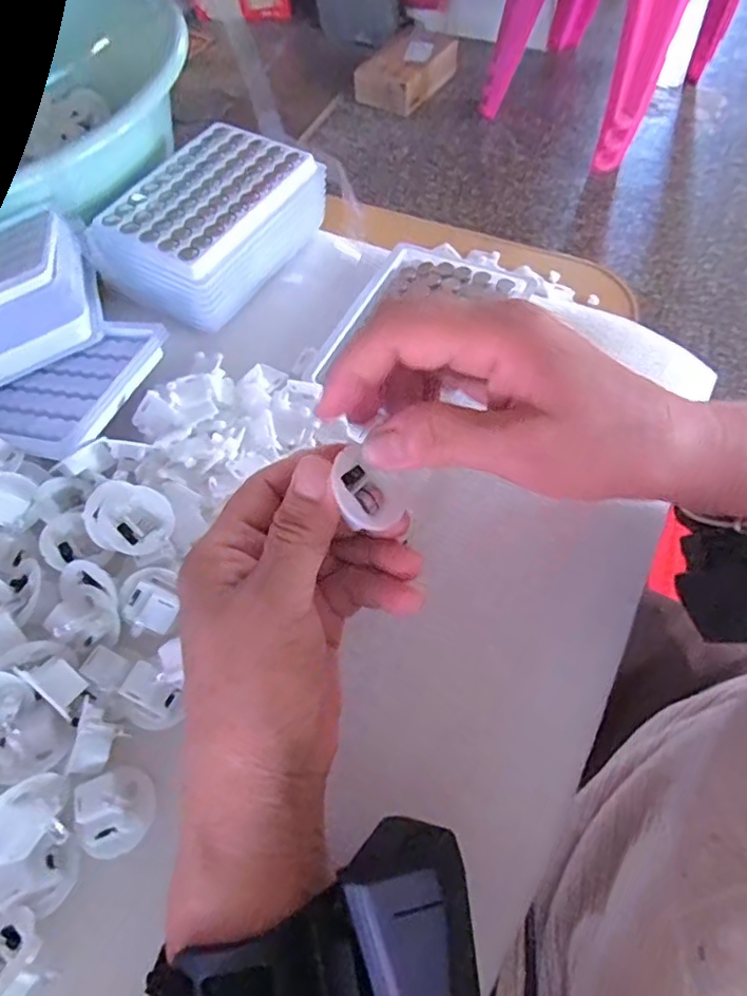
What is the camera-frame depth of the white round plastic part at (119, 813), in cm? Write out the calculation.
Edges: (114, 768), (114, 859)
Physical span across the line of sight ~ 3.7 cm
Span in pixels = 859 - 768 = 91 px
Focal length ~ 590 px
Distance = focal length * physical span / span in pixels = 590 * 3.7 / 91 = 24.0 cm
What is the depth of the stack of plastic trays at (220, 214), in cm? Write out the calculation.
Edges: (291, 146), (135, 301)
Physical span across the line of sight ~ 14.3 cm
Span in pixels = sqrt((291 - 135)**2 + (301 - 146)**2) = 220 px
Distance = focal length * physical span / span in pixels = 590 * 14.3 / 220 = 38.4 cm
